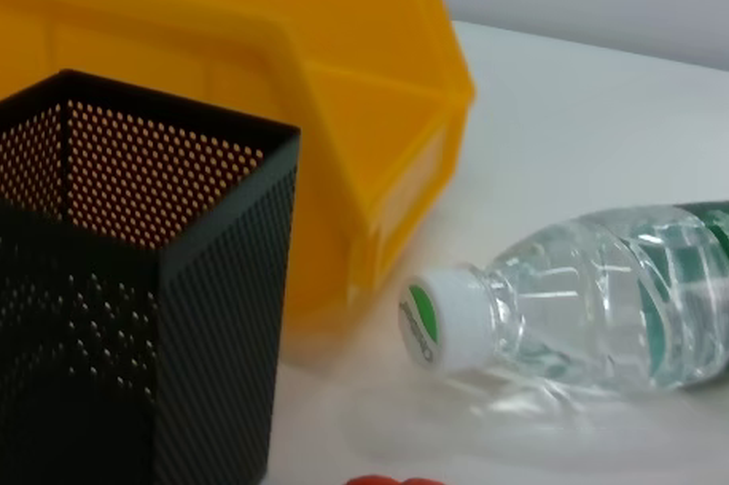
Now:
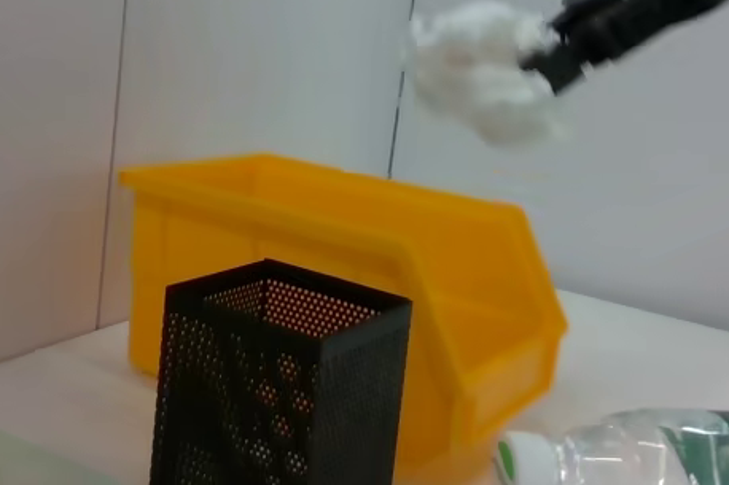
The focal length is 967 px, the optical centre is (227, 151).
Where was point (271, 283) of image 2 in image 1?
[74, 107]
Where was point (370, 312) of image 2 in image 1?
[234, 149]
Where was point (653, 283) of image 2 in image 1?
[532, 2]
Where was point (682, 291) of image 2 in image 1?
[563, 8]
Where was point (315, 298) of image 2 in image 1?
[147, 128]
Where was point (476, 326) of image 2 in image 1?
[359, 102]
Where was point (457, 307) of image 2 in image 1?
[334, 79]
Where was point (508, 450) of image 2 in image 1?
[426, 298]
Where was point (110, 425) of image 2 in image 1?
out of view
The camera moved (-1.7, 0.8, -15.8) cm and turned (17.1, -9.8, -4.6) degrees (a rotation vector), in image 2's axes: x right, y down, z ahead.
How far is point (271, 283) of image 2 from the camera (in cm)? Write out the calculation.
In image 1: (74, 107)
Lens distortion: small
With the camera's turn undone = (74, 107) rotated by (-17.1, 9.8, 4.6) degrees = (232, 394)
Shift in y = 394 - 283 = 111 px
Pixels from centre = 394 - 151 = 243 px
Depth = (focal length * move down - pixels from centre * move ahead) / shift = (967 * 0.8 - 243 * (-15.8)) / 111 = (773.6 - (-3839.4)) / 111 = 4613 / 111 = 41.6 cm
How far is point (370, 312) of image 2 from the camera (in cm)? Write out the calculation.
In image 1: (234, 149)
Lens distortion: small
With the camera's turn undone = (234, 149) rotated by (-17.1, 9.8, 4.6) degrees = (395, 457)
Shift in y = 457 - 312 = 145 px
Pixels from centre = 457 - 151 = 306 px
Depth = (focal length * move down - pixels from centre * move ahead) / shift = (967 * 0.8 - 306 * (-15.8)) / 145 = (773.6 - (-4834.8)) / 145 = 5608.4 / 145 = 38.7 cm
